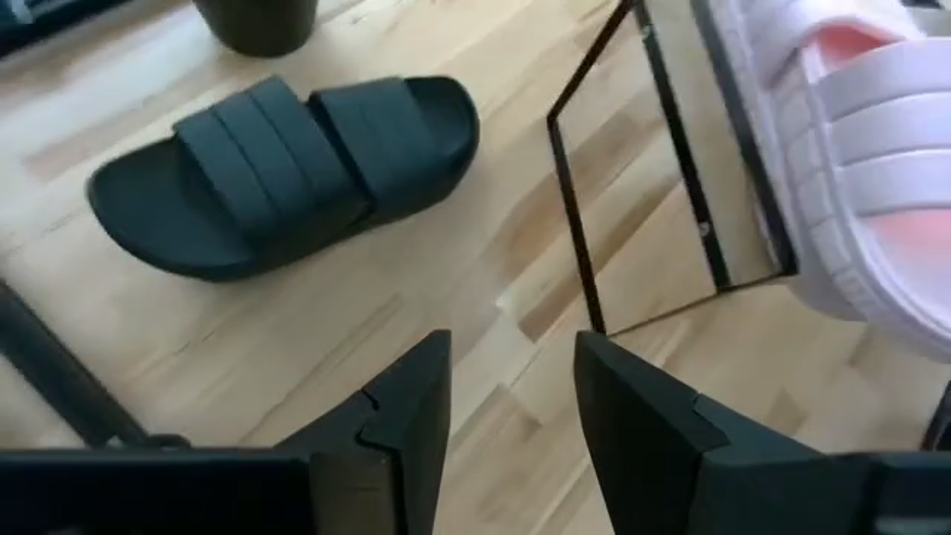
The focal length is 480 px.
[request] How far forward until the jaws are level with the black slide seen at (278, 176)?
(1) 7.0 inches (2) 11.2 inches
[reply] (1) 7.0 inches
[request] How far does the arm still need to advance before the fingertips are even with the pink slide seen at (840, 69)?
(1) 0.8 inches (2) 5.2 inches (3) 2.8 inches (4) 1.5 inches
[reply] (2) 5.2 inches
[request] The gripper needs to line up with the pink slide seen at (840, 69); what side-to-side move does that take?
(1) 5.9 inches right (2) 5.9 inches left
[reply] (1) 5.9 inches right
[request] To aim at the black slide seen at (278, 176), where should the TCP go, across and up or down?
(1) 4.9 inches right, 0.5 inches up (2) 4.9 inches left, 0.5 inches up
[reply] (2) 4.9 inches left, 0.5 inches up
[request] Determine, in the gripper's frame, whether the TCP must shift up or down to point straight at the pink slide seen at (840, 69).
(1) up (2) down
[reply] (1) up
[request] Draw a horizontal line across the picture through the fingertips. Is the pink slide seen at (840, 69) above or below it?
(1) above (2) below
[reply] (1) above
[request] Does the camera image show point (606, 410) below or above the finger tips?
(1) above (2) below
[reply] (2) below
